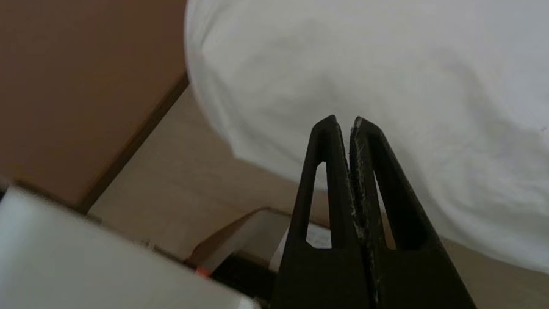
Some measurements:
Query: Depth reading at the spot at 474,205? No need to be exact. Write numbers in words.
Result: fourteen inches
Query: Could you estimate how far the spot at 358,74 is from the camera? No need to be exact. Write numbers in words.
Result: fifteen inches
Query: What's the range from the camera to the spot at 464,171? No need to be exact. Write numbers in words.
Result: fourteen inches
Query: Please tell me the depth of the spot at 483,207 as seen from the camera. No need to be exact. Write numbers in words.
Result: fourteen inches
